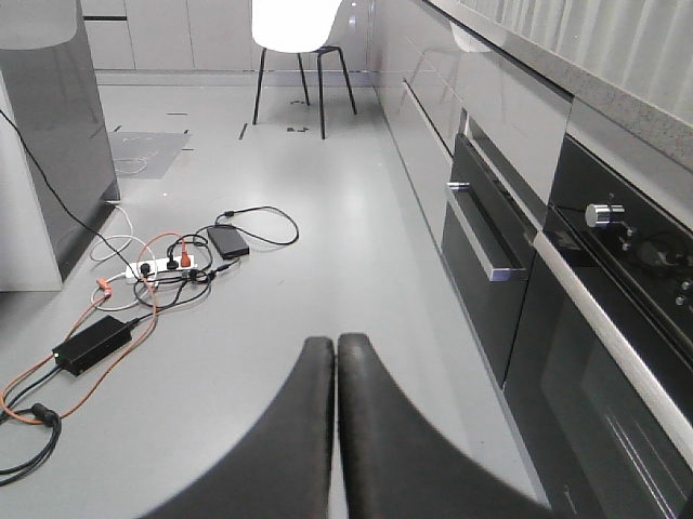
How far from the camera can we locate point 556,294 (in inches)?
35.28

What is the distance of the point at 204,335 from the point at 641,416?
3.684 ft

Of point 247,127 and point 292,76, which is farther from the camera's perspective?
point 292,76

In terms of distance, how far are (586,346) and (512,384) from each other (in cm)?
36.1

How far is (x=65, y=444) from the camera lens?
3.889 ft

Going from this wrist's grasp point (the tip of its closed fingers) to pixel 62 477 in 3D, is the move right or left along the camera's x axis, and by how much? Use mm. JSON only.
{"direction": "left", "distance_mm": 561}

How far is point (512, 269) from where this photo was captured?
107.4 cm

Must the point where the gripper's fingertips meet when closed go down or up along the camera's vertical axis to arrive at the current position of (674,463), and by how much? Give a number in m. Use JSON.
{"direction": "down", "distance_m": 0.224}

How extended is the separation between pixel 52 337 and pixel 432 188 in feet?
4.238

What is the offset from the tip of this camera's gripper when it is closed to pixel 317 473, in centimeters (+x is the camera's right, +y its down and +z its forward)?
(-0.2, 0.0, -5.3)

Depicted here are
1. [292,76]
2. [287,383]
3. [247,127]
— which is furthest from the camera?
[292,76]

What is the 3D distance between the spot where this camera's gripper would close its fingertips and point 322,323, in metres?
1.457

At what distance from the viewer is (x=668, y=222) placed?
0.600 m

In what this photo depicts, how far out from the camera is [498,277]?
1.105m

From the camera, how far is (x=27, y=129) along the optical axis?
1.507 m

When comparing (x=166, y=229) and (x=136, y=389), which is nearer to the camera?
(x=136, y=389)

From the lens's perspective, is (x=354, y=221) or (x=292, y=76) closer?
(x=354, y=221)

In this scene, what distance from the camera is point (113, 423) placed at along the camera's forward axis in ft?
4.063

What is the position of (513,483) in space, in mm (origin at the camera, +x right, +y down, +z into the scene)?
(374, 512, 1119)

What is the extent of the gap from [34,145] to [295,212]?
954mm

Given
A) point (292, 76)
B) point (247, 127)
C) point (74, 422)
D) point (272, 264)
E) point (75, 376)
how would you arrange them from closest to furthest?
point (74, 422)
point (75, 376)
point (272, 264)
point (247, 127)
point (292, 76)

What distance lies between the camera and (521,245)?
104.8cm

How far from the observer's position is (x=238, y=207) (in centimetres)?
220.0

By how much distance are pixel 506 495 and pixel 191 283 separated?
1731mm

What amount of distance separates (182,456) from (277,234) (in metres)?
0.988

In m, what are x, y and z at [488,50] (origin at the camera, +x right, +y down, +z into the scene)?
(0.347, -0.419, 1.201)

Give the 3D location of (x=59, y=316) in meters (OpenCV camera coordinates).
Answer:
(-0.800, 0.231, 1.574)
